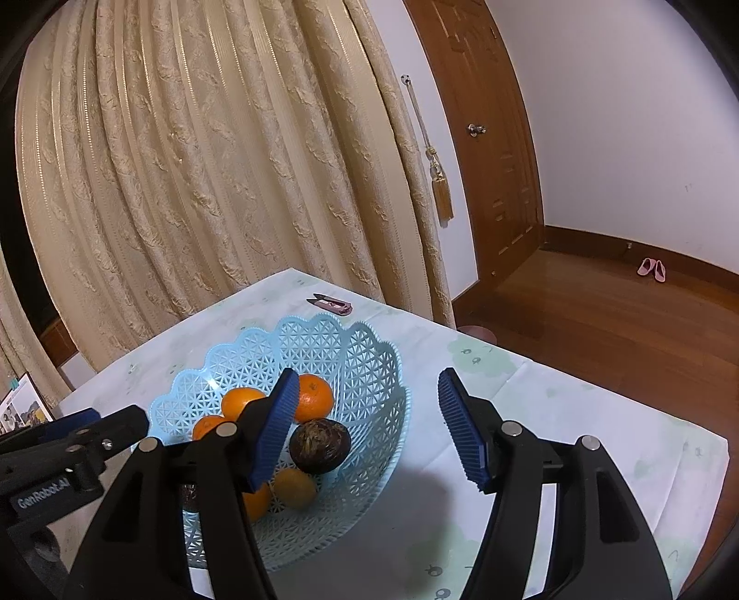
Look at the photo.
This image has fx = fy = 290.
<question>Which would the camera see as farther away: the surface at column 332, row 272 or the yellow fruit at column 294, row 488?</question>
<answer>Of the two, the surface at column 332, row 272 and the yellow fruit at column 294, row 488, the farther is the surface at column 332, row 272.</answer>
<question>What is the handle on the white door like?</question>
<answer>The door is brown, not white, and it has a shiny metal handle.</answer>
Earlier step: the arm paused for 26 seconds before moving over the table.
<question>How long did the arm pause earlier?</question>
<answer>26 seconds</answer>
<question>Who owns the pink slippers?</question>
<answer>Can't tell from the photo.</answer>
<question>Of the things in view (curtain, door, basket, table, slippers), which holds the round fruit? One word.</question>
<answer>Basket</answer>
